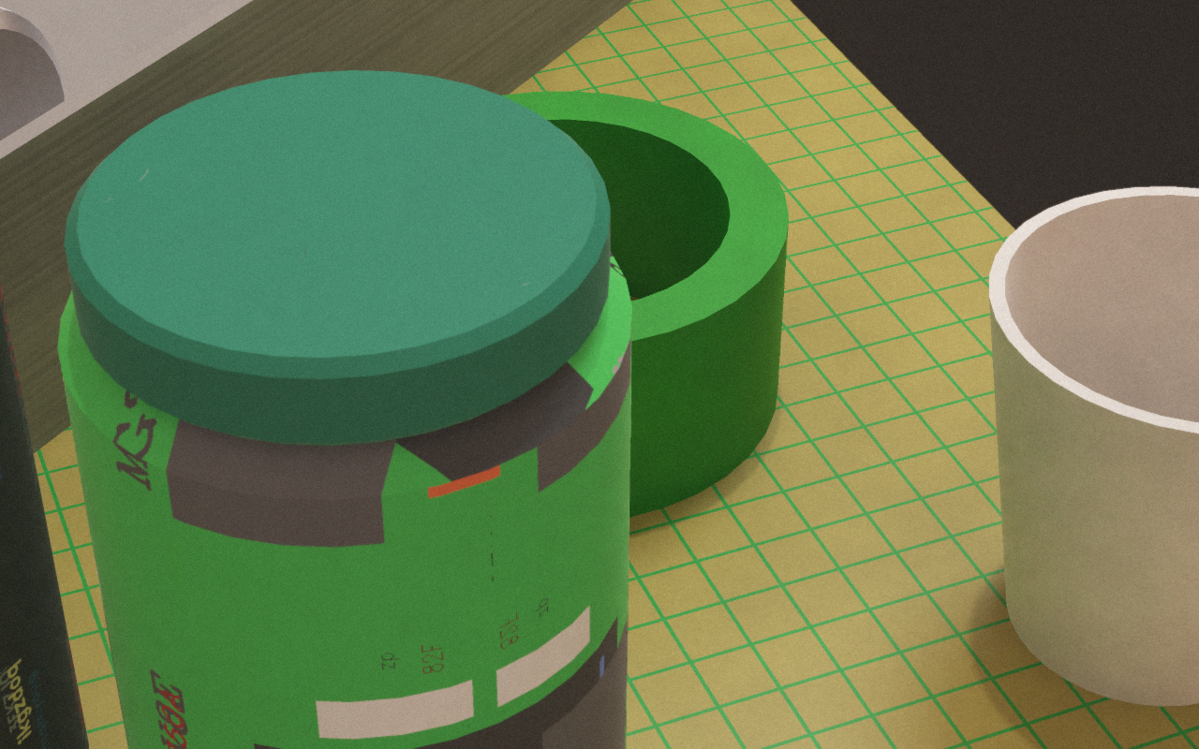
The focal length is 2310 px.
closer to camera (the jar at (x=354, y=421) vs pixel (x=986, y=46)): The jar at (x=354, y=421)
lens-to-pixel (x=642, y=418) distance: 487 mm
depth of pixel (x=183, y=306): 313 mm
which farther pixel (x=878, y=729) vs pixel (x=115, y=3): Pixel (x=115, y=3)
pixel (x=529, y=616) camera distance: 339 mm
